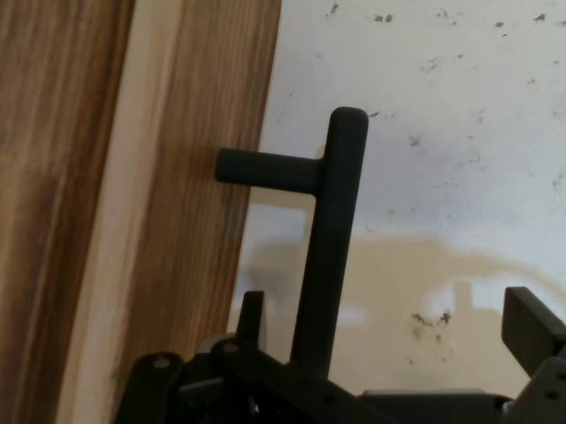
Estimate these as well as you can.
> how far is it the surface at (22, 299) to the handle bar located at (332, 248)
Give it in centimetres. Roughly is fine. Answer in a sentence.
The straight-line distance between the surface at (22, 299) and the handle bar located at (332, 248) is 10 cm.
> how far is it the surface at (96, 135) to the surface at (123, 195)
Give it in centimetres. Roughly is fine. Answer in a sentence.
The straight-line distance between the surface at (96, 135) and the surface at (123, 195) is 2 cm.
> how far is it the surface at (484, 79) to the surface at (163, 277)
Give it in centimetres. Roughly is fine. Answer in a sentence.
The straight-line distance between the surface at (484, 79) and the surface at (163, 277) is 18 cm.
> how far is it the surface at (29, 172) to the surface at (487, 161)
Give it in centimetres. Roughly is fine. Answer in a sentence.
The straight-line distance between the surface at (29, 172) and the surface at (487, 161) is 19 cm.
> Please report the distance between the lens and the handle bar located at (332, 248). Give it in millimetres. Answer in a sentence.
The handle bar located at (332, 248) appears at a camera distance of 198 mm.
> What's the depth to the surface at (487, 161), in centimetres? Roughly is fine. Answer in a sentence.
The surface at (487, 161) sits 25 cm from the camera.
